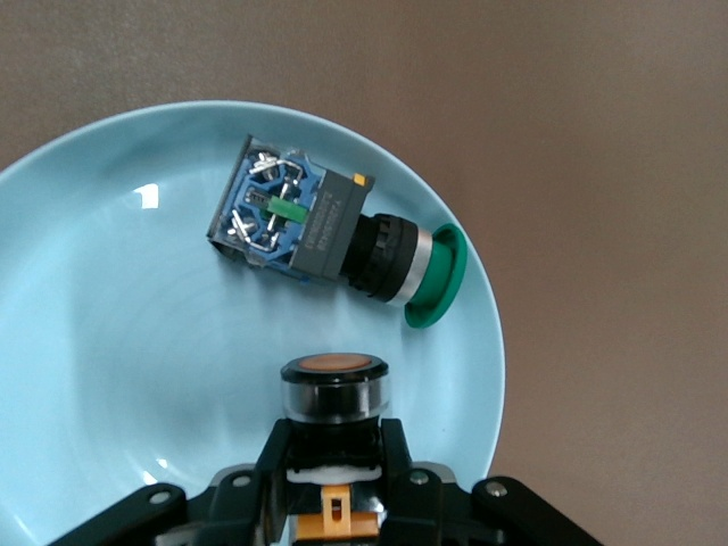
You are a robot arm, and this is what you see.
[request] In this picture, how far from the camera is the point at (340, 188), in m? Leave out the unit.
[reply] 0.137
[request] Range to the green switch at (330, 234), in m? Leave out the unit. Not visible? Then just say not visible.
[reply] 0.137
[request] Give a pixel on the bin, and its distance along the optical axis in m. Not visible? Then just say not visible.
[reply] not visible
